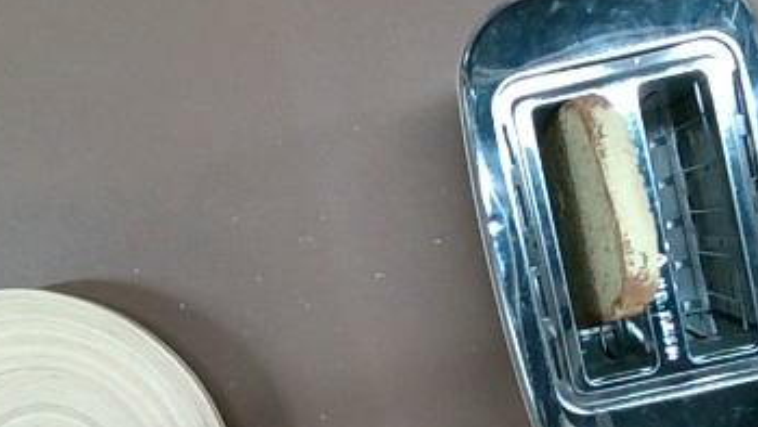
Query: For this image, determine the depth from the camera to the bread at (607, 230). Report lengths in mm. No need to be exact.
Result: 382 millimeters.
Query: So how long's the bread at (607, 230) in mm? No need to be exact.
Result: 104 millimeters.
